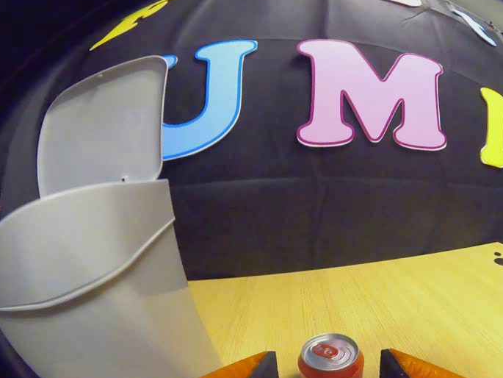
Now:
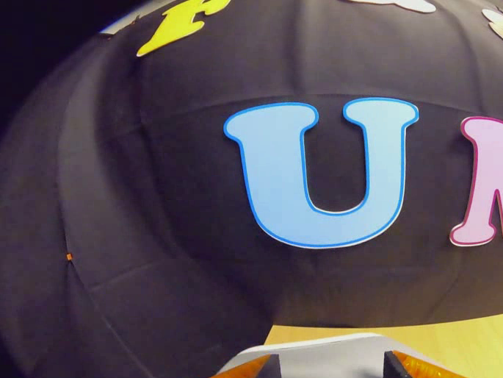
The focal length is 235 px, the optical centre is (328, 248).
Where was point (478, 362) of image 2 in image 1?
[384, 301]
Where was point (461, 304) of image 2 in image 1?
[346, 233]
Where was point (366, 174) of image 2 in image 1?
[206, 92]
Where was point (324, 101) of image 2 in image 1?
[184, 51]
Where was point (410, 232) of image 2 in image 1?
[257, 142]
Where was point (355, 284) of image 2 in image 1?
[209, 208]
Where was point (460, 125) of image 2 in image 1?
[296, 46]
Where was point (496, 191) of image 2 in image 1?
[343, 92]
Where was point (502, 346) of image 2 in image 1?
[418, 284]
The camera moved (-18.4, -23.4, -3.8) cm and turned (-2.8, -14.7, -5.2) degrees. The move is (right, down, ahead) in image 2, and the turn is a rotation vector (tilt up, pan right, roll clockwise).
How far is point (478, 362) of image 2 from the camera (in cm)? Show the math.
Match in image 1: (384, 301)
Lens distortion: too large to triangulate
Estimated depth ≈ 47.2 cm
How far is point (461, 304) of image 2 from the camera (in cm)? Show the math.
Match in image 1: (346, 233)
Lens distortion: too large to triangulate
Estimated depth ≈ 56.9 cm
